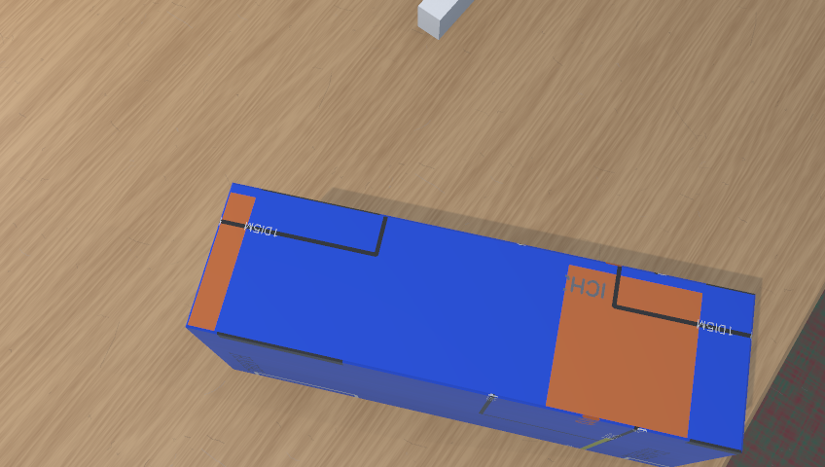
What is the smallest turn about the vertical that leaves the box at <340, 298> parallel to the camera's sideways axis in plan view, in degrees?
13 degrees

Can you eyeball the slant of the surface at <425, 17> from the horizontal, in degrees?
89 degrees

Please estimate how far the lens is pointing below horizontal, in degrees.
70 degrees

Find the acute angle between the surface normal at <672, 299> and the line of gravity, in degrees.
0 degrees

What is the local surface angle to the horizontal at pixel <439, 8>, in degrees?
0 degrees

